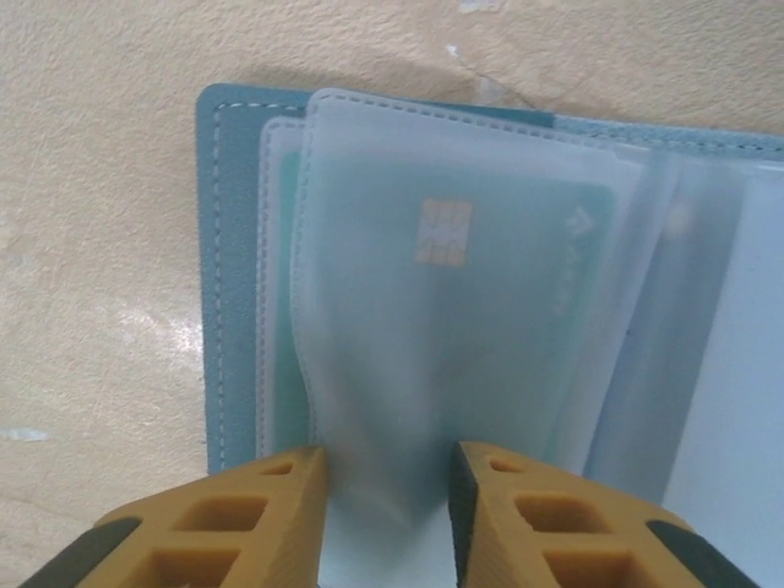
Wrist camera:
**Question:** Suppose the fingertips of the gripper sit at the origin. Along the camera axes, x right, y down, z forward, where is the sleeved card, in meters?
**Answer:** (0.020, -0.035, -0.013)

**Question:** Estimate the gold chip's position minus the fingertip point, component-wise along the camera axes x right, y down, z forward, in meters.
**Answer:** (0.009, -0.043, -0.015)

